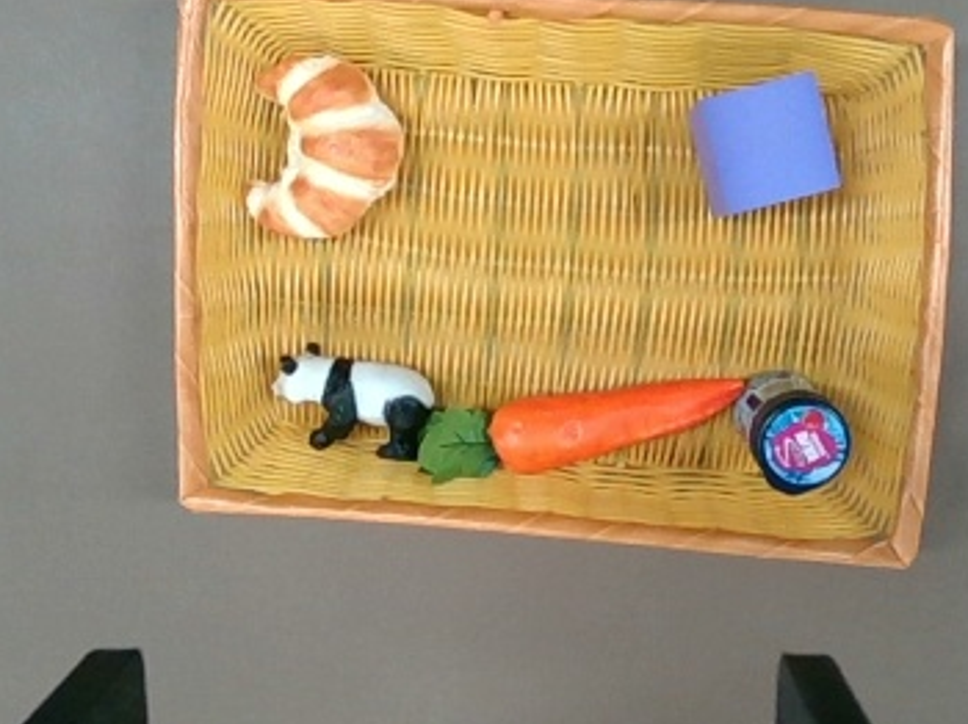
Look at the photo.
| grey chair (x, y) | can't see any grey chair |
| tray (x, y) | 548,1 |
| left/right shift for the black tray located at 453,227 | not in view |
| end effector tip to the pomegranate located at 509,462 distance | pomegranate not found |
